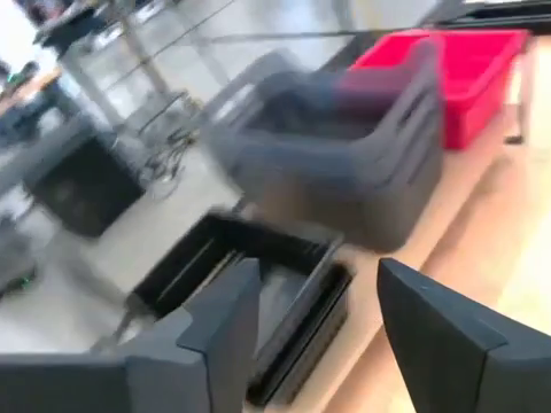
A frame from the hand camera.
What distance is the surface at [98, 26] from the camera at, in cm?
The camera is 281 centimetres from the surface at [98, 26].
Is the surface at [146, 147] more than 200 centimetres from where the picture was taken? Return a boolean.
true
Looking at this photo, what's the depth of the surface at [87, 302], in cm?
That's 203 centimetres.
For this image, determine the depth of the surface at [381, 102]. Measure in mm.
Estimated at 341 millimetres.
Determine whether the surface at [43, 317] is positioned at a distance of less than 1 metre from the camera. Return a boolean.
false
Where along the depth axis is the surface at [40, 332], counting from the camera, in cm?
201 centimetres or so.
